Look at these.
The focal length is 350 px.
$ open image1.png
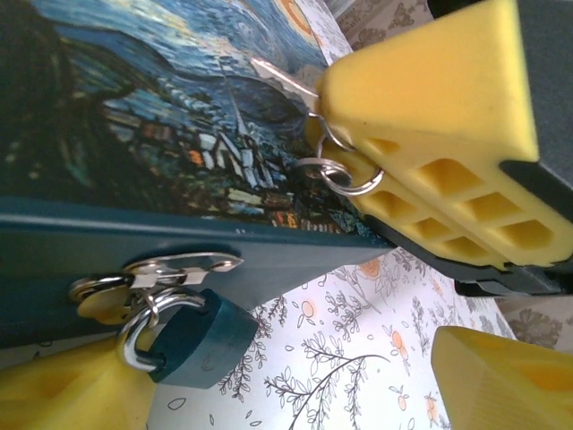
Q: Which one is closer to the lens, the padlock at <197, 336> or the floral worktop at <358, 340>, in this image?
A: padlock
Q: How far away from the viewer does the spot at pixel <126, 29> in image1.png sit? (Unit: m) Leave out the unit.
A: 0.063
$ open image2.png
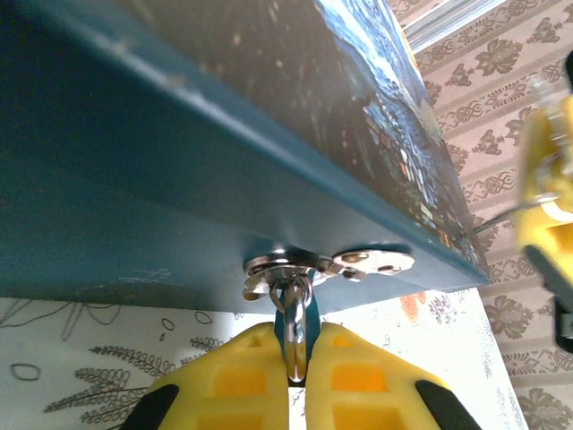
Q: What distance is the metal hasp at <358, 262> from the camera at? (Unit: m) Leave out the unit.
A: 0.078
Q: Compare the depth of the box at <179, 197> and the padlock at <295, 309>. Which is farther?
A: padlock
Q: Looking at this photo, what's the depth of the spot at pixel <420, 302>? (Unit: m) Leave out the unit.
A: 0.291
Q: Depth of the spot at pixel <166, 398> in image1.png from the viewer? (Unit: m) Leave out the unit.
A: 0.110
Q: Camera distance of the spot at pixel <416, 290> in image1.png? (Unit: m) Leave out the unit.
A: 0.311
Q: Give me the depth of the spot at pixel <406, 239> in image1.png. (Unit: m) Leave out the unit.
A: 0.097
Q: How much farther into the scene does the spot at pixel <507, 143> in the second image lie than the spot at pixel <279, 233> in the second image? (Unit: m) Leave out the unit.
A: 0.520
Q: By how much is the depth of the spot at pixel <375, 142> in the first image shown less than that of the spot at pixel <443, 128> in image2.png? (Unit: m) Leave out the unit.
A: 0.577
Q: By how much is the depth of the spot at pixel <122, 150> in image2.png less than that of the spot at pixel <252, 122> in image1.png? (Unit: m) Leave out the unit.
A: 0.042
